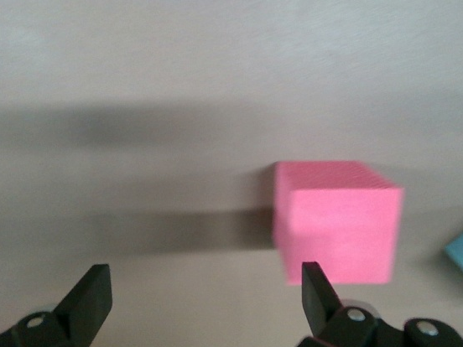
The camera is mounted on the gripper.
1. How far apart are the fingertips and the red-pink block? Tell me briefly.
About 8.0 centimeters.
